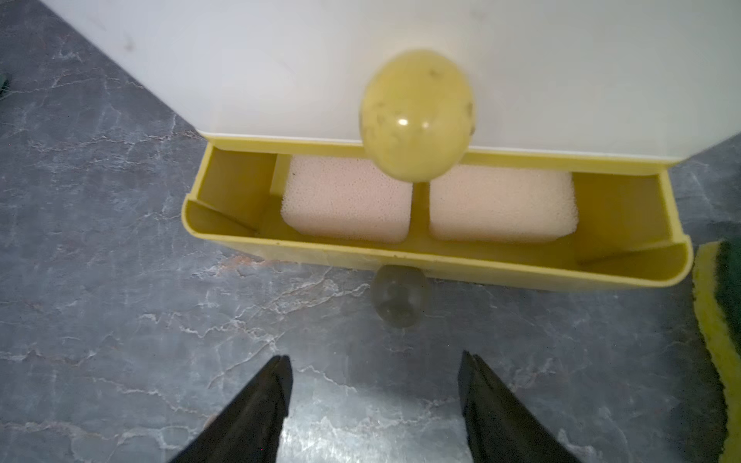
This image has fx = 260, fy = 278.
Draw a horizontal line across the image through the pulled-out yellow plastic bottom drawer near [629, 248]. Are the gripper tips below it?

Yes

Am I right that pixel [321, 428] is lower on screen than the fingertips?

Yes

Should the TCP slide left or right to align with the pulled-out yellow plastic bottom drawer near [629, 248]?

Right

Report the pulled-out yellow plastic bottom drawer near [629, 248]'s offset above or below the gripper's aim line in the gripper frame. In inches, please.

1.1 in up

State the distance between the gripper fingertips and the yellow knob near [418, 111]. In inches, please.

Roughly 3.3 in

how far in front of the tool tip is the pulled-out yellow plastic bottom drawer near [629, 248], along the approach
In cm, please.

Roughly 3.5 cm

